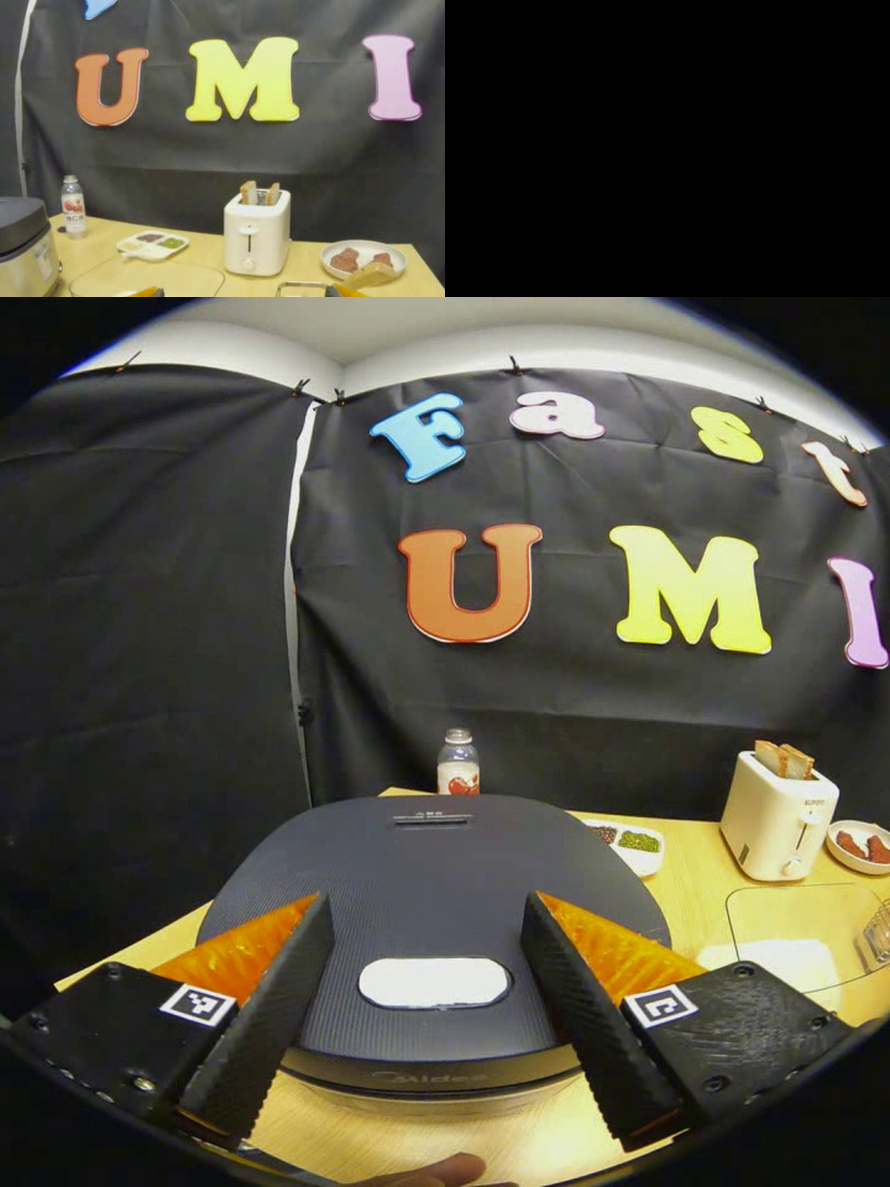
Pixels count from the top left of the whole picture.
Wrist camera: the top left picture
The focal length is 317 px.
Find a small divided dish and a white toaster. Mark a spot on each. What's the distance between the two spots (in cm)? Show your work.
Small divided dish: pixel (153, 241), depth ≈ 79.4 cm
White toaster: pixel (253, 241), depth ≈ 61.8 cm
Gap in the image plane ≈ 26.1 cm
Depth gap = 79.4 - 61.8 = 17.6 cm
Distance = √(gap in the image plane² + depth gap²) = √(26.1² + 17.6²) = 31.5 cm
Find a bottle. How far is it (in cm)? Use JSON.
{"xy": [70, 202], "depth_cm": 76.6}
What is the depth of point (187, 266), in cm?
67.5
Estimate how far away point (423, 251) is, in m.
0.868
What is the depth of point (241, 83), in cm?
96.4
